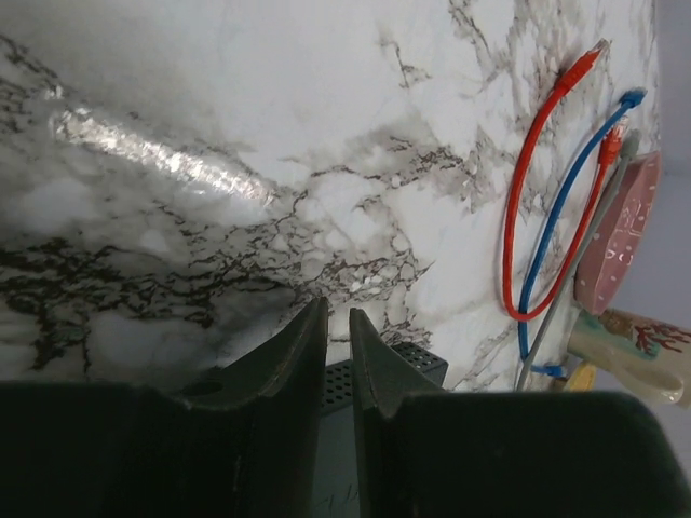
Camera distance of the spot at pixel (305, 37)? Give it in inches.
5 inches

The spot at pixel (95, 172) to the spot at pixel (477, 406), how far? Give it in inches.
4 inches

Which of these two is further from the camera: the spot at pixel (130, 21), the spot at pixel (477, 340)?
the spot at pixel (477, 340)

